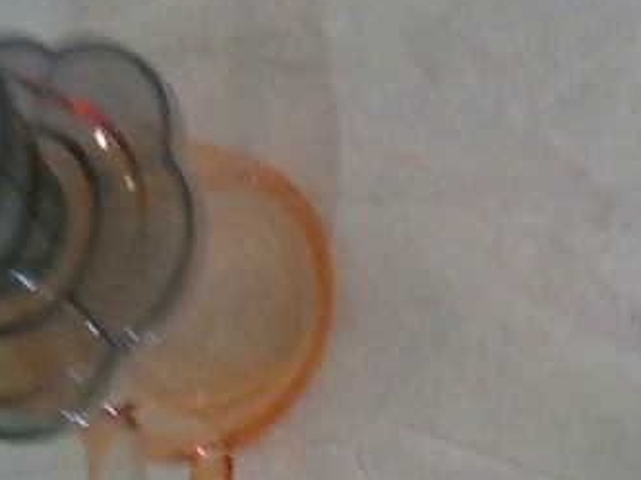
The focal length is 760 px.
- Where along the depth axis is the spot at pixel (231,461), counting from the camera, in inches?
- Roughly 9.6in from the viewpoint.
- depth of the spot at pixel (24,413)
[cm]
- The camera is 16.8cm from the spot at pixel (24,413).
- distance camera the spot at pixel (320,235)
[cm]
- Approximately 25.5cm.
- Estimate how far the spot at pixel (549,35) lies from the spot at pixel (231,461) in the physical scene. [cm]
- About 17.1cm, straight-line.
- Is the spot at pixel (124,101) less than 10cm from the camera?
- No.
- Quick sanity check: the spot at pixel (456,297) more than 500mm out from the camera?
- No.
